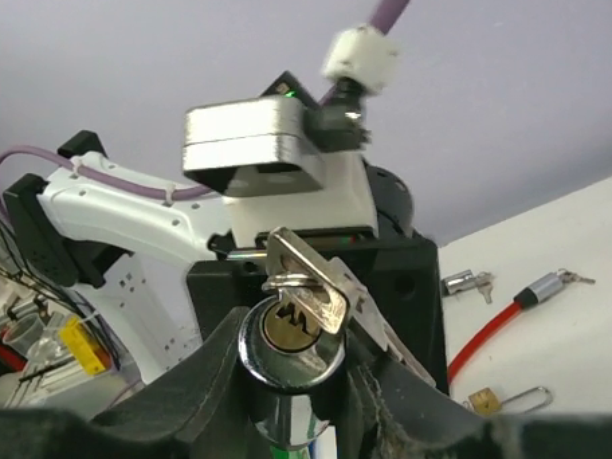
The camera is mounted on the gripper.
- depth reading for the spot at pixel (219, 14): 736 millimeters
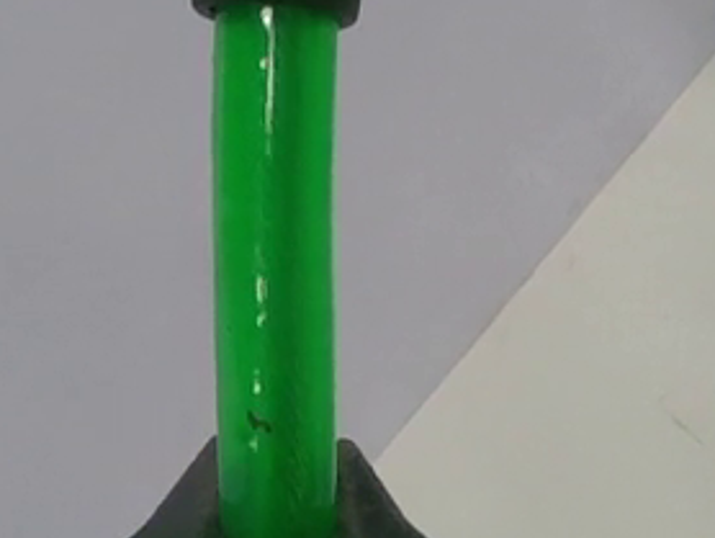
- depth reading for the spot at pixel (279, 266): 101 millimeters
